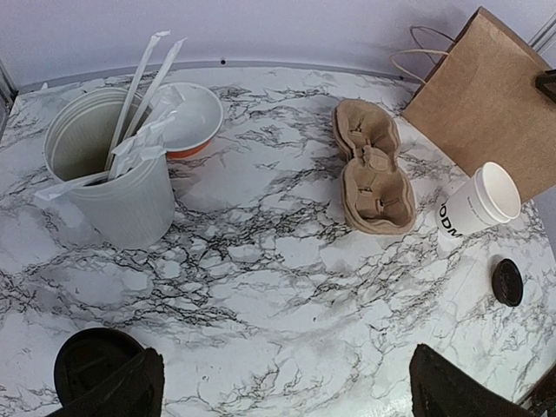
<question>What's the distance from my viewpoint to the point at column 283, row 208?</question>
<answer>about 383 mm</answer>
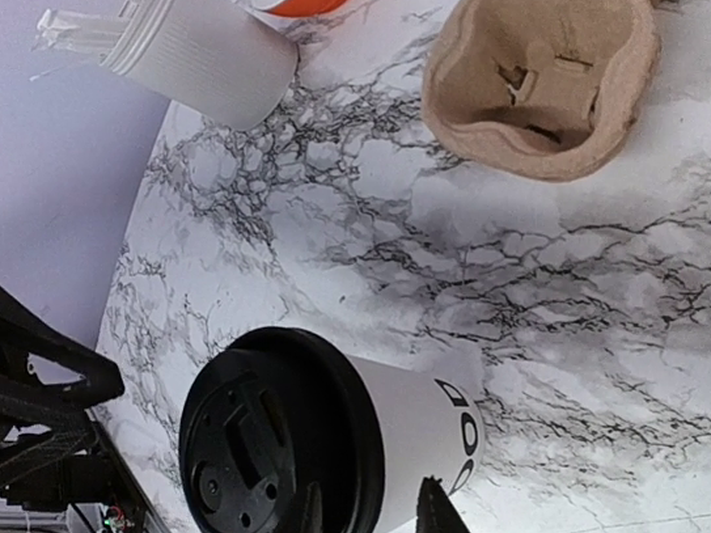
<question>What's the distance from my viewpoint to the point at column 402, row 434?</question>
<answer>about 132 mm</answer>
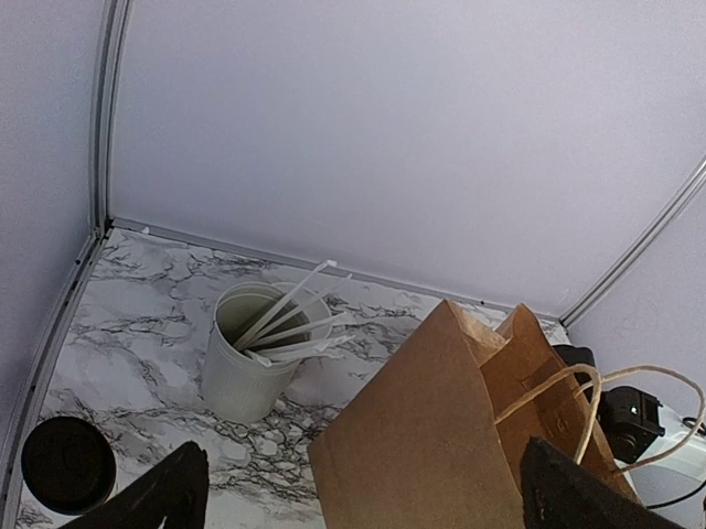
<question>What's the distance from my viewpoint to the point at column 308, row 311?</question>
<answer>about 400 mm</answer>
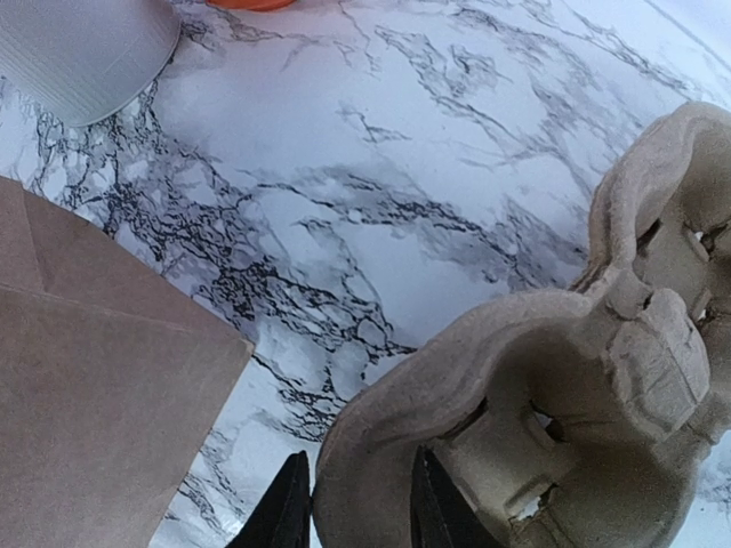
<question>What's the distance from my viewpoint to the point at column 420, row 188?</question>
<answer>about 162 mm</answer>
